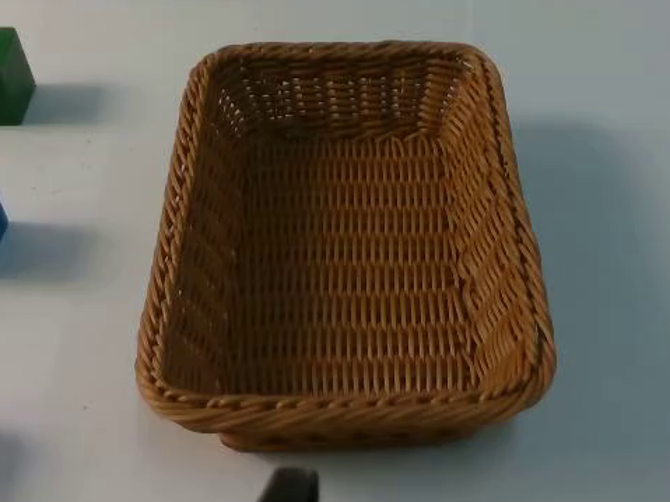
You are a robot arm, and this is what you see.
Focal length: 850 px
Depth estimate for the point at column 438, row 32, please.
Approx. 28.0 inches.
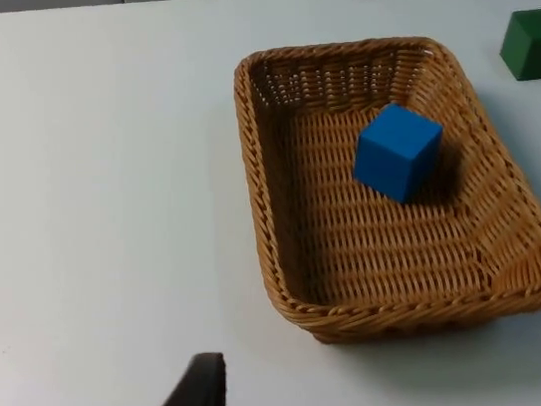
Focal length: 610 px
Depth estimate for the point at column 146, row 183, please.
Approx. 21.9 inches.
